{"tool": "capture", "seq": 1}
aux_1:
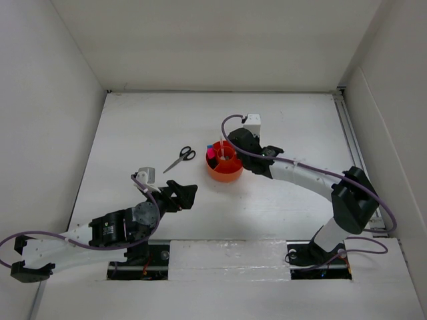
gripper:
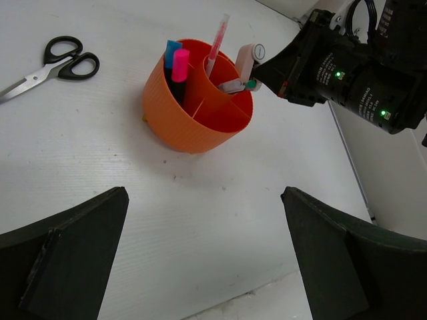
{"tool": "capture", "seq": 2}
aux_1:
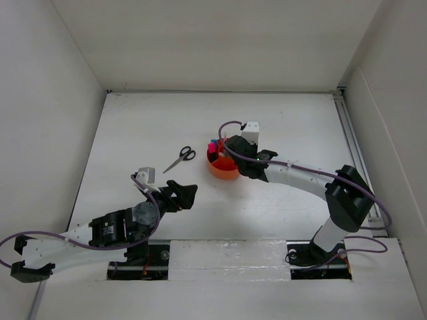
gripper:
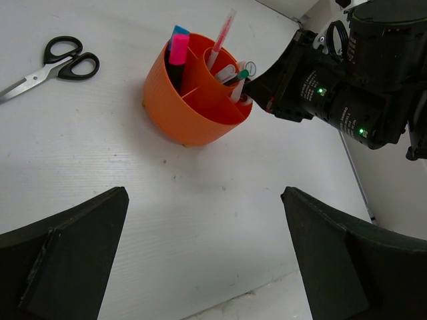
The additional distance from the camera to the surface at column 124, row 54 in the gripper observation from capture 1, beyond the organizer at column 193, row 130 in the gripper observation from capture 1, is 3.0 in.
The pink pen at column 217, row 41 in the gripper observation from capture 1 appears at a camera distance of 12.6 in.
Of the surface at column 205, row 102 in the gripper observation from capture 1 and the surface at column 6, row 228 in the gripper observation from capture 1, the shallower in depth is the surface at column 6, row 228 in the gripper observation from capture 1.
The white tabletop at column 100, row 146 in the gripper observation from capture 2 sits 13.1 in from the camera.
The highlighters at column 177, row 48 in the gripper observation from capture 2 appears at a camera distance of 12.5 in.
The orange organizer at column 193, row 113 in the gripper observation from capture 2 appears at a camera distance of 12.3 in.
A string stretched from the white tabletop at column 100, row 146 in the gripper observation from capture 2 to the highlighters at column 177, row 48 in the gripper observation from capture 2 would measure 6.2 in.
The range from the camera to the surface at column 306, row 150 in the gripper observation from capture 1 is 24.4 in.
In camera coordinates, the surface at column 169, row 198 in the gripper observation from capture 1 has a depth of 14.4 in.
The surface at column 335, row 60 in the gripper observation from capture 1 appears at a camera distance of 10.3 in.
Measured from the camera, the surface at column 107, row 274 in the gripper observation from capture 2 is 4.9 in away.
